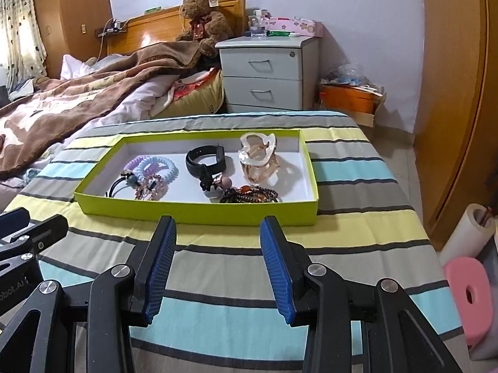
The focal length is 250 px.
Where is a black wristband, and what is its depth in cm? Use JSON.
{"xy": [194, 167], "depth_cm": 31.7}
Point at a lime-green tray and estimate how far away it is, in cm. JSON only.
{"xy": [293, 213], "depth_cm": 22.4}
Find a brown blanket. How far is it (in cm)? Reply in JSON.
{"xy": [38, 121], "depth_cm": 79.6}
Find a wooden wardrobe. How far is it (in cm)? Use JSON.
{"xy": [72, 2], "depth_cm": 165.4}
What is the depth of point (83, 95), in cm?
119.5
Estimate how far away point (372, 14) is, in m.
0.986
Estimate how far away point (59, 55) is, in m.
1.915
